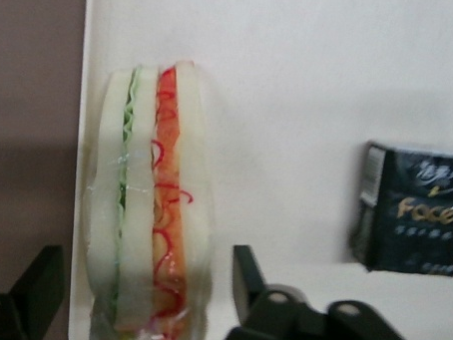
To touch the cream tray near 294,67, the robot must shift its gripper seven centimetres to the right, eight centimetres up and eight centimetres forward.
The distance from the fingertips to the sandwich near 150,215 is two centimetres.
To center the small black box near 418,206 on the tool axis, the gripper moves thirteen centimetres to the right and zero centimetres up.
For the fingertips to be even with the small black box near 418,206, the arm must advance five centimetres.
